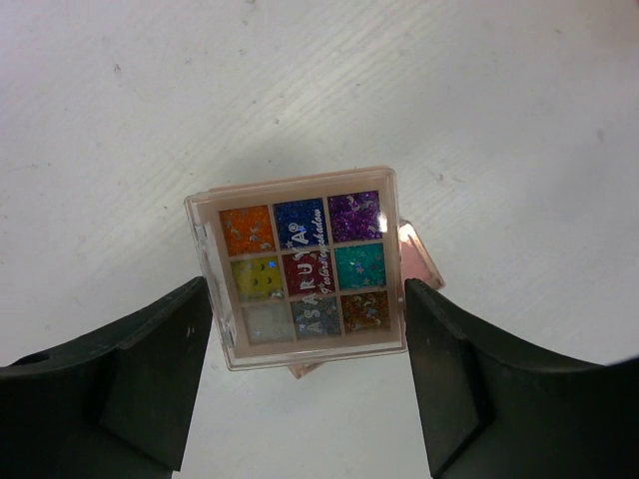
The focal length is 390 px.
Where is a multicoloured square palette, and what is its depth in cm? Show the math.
Position in the image: (301, 251)
Edge pixels: (209, 282), (398, 258)
Size in pixels = sqrt((398 - 209)^2 + (282 - 258)^2) = 191 px
Real size: about 6.8 cm
Depth = focal length * real size / size in pixels = 390 * 6.8 / 191 = 13.9 cm
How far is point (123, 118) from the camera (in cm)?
19.1
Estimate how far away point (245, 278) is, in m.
0.139
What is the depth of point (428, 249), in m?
0.228
